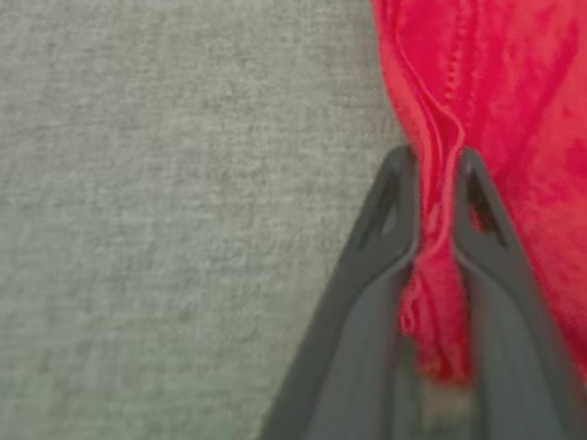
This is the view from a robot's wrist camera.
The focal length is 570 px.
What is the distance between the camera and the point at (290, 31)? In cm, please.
Approx. 11.4cm
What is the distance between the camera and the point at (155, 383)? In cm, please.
Approx. 9.5cm
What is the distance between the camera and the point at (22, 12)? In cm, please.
Approx. 13.1cm
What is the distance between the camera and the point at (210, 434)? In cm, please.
Approx. 9.1cm
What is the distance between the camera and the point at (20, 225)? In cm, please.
Approx. 11.0cm
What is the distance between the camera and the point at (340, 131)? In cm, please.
Approx. 10.3cm
